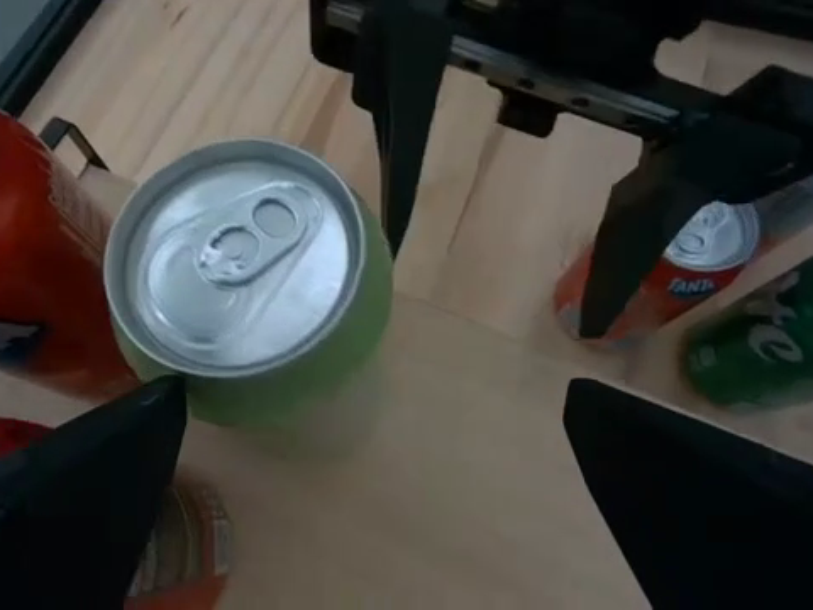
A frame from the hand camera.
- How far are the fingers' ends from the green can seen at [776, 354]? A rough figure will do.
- 27 centimetres
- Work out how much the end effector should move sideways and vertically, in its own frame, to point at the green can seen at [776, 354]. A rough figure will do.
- 21 centimetres to the right, 6 centimetres down
